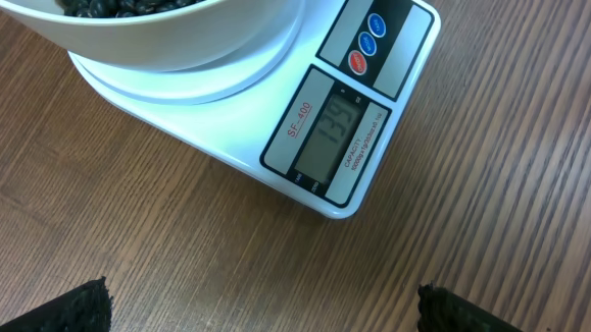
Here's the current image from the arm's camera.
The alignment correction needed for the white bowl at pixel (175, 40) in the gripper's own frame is 34 mm left and 67 mm up.
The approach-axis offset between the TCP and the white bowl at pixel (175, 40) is 58 mm.
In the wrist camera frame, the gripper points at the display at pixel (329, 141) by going up.
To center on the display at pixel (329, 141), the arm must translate right.
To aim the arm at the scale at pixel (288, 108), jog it 10 mm right and 28 mm up.
